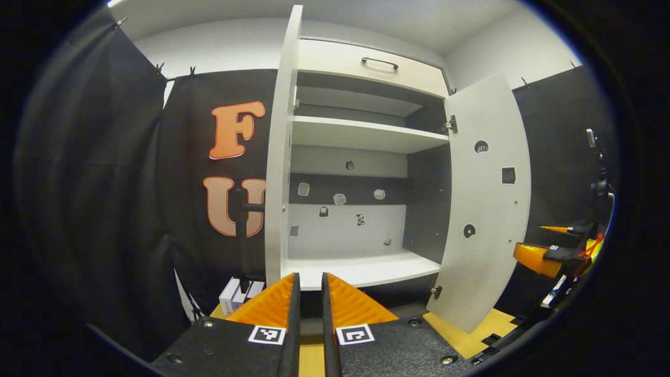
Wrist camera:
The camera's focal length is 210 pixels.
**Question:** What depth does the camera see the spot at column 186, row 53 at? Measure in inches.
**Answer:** Approximately 28.7 in

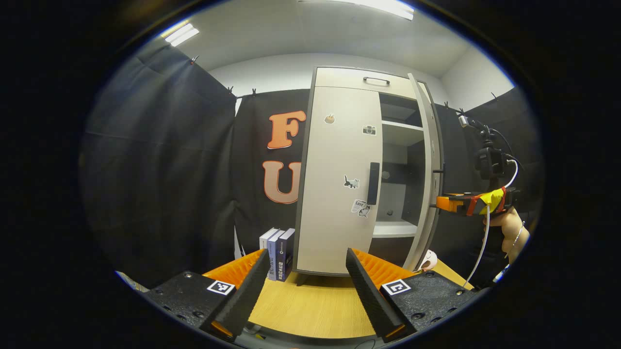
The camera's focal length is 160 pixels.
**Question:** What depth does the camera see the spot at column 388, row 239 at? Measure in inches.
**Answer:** Approximately 19.8 in

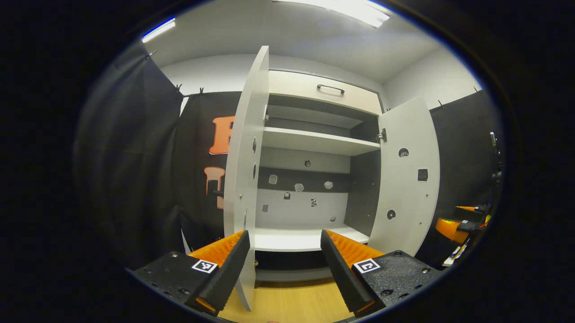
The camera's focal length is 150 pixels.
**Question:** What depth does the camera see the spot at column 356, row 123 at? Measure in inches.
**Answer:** Approximately 24.4 in

